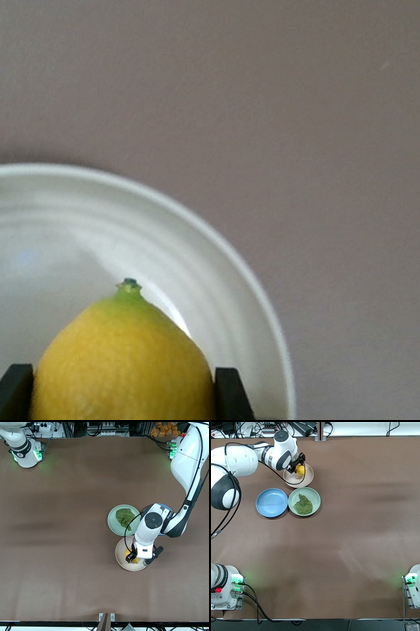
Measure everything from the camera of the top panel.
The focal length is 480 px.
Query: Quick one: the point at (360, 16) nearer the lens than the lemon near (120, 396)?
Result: no
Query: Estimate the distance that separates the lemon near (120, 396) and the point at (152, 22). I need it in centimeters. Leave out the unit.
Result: 14.7
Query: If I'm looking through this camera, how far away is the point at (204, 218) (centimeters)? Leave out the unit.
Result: 20.7
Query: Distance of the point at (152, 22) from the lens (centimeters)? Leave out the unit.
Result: 19.7
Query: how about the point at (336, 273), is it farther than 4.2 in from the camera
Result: yes
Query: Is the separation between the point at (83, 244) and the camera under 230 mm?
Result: yes
